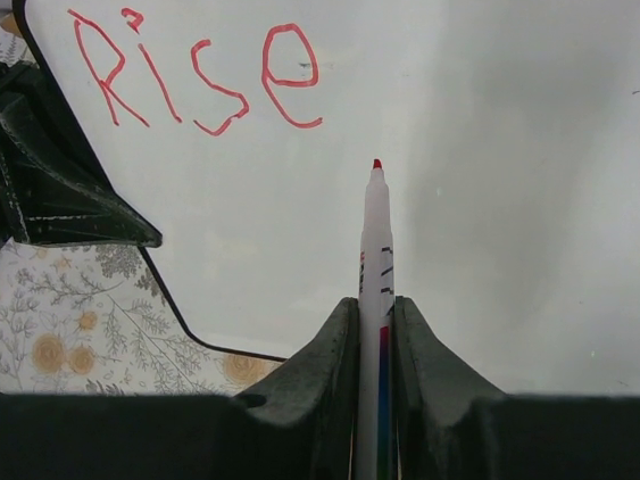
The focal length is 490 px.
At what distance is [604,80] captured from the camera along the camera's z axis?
0.597ft

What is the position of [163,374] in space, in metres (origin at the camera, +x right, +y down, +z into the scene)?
(-0.147, 0.128, 0.483)

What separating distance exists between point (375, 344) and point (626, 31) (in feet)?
0.50

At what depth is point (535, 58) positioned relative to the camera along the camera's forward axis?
187 mm

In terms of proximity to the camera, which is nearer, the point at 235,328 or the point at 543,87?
the point at 543,87

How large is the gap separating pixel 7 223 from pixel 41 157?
5.7 centimetres

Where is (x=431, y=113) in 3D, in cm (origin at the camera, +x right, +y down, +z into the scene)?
(5.1, -5.7, 21.9)

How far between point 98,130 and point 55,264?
0.29m

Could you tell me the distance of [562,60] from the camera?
0.18 m

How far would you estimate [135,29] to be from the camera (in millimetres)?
250

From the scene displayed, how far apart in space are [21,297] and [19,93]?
0.32 meters

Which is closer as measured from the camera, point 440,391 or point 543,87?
point 440,391

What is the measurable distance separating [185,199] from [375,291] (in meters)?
0.22

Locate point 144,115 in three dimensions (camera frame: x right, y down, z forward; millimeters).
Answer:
(-95, -68, 284)

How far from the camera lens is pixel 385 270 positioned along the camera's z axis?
0.14 meters

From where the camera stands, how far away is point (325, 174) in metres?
0.27

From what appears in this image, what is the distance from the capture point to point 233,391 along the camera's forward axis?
45.7 cm

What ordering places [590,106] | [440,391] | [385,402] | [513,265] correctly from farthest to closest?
[513,265] > [590,106] > [385,402] > [440,391]

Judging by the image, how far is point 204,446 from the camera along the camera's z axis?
0.03m

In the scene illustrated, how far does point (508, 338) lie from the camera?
29.9cm

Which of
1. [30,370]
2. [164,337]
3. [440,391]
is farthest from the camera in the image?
[30,370]

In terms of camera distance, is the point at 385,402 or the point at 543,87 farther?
the point at 543,87

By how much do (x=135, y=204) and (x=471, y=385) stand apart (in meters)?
0.30
